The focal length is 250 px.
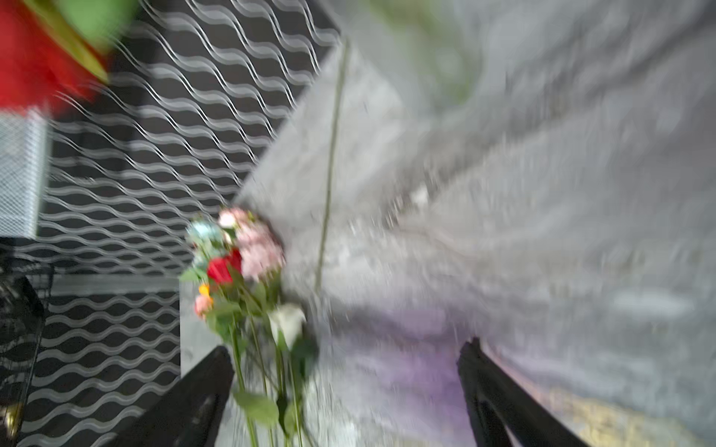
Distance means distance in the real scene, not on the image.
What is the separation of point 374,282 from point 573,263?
183 mm

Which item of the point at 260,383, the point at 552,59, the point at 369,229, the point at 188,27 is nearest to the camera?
the point at 552,59

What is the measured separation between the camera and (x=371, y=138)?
0.342 meters

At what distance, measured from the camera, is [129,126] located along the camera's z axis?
46.4 centimetres

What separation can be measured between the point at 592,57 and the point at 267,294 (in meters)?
0.444

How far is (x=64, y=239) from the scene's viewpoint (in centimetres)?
60.7

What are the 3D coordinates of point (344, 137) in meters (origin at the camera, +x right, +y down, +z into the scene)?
(-0.002, -0.113, 0.379)

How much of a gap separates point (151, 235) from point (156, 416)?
79.5 centimetres

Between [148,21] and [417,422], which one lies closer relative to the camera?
[417,422]

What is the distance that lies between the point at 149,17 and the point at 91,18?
33.8cm

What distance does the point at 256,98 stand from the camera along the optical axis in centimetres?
49.5

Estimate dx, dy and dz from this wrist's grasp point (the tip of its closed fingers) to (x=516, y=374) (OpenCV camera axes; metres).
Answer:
(0.138, 0.067, 0.105)

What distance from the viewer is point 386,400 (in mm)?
271

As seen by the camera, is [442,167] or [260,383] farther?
[260,383]

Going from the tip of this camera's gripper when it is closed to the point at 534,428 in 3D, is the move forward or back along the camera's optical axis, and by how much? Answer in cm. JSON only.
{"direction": "back", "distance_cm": 3.5}

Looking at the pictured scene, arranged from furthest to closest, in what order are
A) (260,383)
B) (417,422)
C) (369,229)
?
1. (260,383)
2. (369,229)
3. (417,422)

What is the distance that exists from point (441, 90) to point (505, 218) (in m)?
0.129

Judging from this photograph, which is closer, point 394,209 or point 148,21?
point 394,209

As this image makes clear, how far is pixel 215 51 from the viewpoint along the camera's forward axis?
415 mm

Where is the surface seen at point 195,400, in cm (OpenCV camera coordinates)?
(-4.3, 5.0, 7.2)

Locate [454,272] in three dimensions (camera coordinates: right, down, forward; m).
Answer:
(0.106, 0.050, 0.242)

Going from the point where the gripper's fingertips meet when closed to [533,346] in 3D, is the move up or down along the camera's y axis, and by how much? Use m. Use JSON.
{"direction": "down", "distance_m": 0.044}

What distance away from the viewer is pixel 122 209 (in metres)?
0.598

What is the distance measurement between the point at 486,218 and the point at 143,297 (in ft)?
3.259

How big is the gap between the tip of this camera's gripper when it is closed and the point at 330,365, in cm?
27.6

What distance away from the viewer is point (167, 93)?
1.447 feet

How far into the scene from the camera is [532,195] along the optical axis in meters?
0.209
